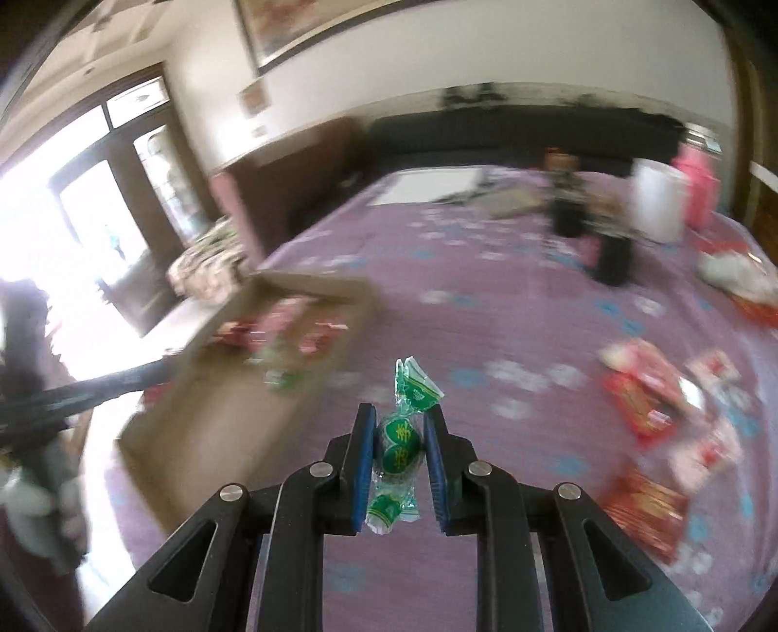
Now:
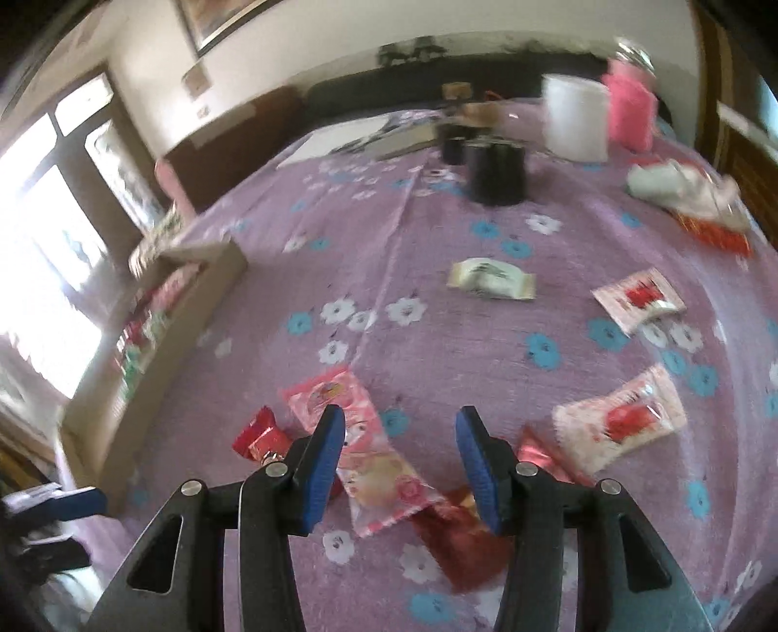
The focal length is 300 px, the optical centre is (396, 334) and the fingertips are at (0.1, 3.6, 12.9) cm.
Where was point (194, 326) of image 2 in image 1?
[333, 365]
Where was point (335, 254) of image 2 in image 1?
[483, 314]
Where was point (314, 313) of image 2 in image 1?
[479, 370]
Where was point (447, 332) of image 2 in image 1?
[604, 397]
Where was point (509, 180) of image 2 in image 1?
[620, 263]
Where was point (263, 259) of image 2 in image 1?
[398, 306]
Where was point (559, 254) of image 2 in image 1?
[662, 334]
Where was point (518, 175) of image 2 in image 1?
[626, 260]
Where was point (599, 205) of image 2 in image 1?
[684, 290]
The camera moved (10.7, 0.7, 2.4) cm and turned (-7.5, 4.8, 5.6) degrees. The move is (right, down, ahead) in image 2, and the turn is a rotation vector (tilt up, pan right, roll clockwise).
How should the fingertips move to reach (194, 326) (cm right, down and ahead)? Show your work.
Same point in image 1: (333, 365)
Lens distortion: too large to triangulate
Estimated depth ≈ 22.7 cm
Right of the camera ≈ -18.3 cm
Down from the camera ≈ -0.7 cm
Offset = (right, down, depth) - fingertips = (-18.3, -0.7, 22.7) - (0.1, 3.6, 12.9) = (-18.4, -4.3, 9.8) cm
Would the fingertips close on that exact spot? no
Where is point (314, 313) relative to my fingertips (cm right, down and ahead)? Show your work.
Same point in image 1: (479, 370)
Lens distortion: small
Corrected for the turn = (479, 370) rotated by (7.5, -4.8, -5.6) degrees = (453, 323)
Parallax in x = 453 - 314 = 139 px
Pixels from centre = 453 - 396 = 57 px
Depth = (focal length * move right - pixels from centre * move ahead) / parallax = (300 * 10.7 - 57 * 2.4) / 139 = (3210 - 136.8) / 139 = 3073.2 / 139 = 22.1 cm
Right of the camera ≈ -6.2 cm
Down from the camera ≈ -1.6 cm
Offset = (right, down, depth) - fingertips = (-6.2, -1.6, 22.1) - (0.1, 3.6, 12.9) = (-6.3, -5.2, 9.2) cm
Would the fingertips close on that exact spot? no
